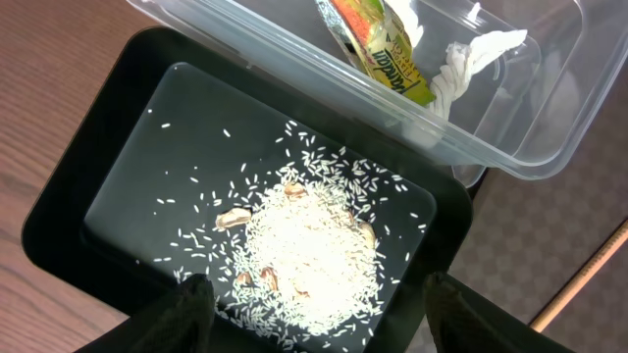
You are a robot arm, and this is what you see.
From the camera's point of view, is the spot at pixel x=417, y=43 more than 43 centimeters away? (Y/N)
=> N.
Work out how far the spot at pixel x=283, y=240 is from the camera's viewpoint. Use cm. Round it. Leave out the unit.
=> 25
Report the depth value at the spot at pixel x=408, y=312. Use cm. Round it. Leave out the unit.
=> 24
